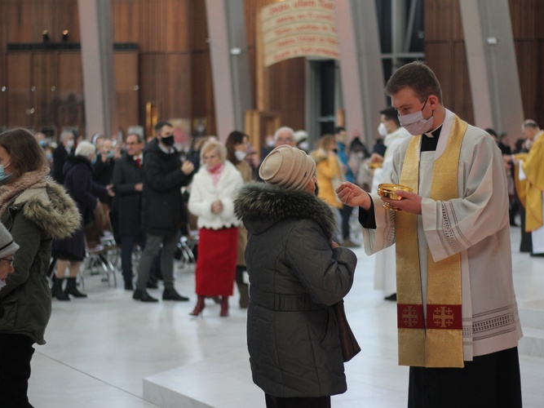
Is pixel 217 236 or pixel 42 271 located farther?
pixel 217 236

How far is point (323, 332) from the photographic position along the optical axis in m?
3.24

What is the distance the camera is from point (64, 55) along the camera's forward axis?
2214 cm

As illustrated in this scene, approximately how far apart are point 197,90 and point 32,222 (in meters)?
19.2

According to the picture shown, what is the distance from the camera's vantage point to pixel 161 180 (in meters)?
8.30

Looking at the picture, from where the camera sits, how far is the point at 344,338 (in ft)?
10.8

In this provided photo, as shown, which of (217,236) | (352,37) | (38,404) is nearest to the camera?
(38,404)

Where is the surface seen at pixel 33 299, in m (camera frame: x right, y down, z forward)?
(-1.11, 0.44, 3.90)

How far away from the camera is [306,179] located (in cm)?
335

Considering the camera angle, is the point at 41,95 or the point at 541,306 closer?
the point at 541,306

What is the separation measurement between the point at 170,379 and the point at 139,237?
434 centimetres

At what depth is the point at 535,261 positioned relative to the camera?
9752 millimetres

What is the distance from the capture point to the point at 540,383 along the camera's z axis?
5150 mm

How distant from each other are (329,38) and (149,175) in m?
7.67

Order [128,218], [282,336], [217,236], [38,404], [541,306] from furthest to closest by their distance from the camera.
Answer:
1. [128,218]
2. [217,236]
3. [541,306]
4. [38,404]
5. [282,336]

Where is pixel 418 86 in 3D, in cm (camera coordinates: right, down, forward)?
(58, -46, 334)

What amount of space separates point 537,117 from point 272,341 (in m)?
17.4

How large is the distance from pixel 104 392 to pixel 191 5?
18.4 meters

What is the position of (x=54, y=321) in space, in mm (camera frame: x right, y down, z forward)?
(-1988, 1076, 7652)

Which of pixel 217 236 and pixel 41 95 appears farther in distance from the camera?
pixel 41 95

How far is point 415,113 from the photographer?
3.36 meters

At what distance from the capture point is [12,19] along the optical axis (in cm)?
2235

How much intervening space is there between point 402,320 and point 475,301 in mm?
324
